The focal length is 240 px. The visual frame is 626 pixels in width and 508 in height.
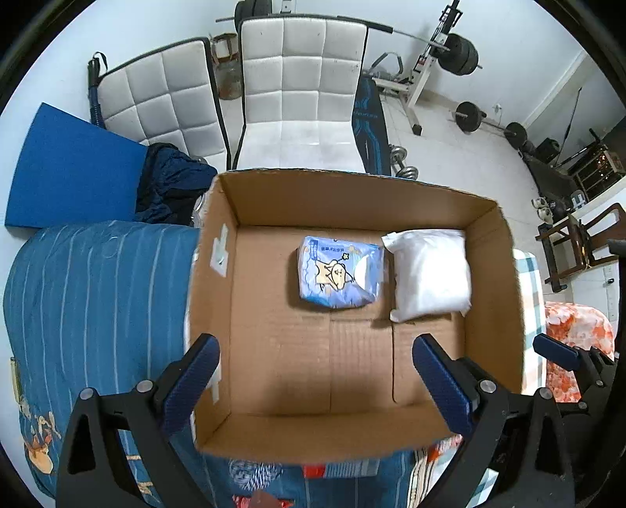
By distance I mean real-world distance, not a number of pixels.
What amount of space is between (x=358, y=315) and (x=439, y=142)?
164.0 centimetres

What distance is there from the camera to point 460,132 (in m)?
1.445

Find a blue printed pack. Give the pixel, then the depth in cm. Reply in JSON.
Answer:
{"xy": [339, 273], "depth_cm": 25.0}

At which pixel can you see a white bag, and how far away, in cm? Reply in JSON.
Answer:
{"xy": [430, 275], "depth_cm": 23.7}

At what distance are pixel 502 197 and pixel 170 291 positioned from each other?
1948 mm

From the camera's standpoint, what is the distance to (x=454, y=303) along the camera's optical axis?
9.30 inches

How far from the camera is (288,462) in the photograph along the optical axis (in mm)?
131

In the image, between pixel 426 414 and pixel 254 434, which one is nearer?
pixel 254 434

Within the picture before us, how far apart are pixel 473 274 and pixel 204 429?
349mm

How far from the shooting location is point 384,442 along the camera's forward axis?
0.158 meters

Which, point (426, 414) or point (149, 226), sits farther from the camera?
point (149, 226)

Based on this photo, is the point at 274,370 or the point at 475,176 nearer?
the point at 274,370

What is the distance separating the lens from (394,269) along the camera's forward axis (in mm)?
289

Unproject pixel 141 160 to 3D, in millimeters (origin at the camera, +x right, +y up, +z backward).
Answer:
(-489, 296, -503)

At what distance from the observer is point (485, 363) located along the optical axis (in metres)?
0.227

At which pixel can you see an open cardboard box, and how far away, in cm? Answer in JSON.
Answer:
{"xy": [218, 273], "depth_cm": 22.1}

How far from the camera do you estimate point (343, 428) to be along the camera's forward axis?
19.5cm

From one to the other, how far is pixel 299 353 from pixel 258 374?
53 mm

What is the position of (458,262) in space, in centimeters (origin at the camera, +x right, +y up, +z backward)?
(16.7, 0.3, -24.3)

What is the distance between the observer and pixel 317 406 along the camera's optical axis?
238mm
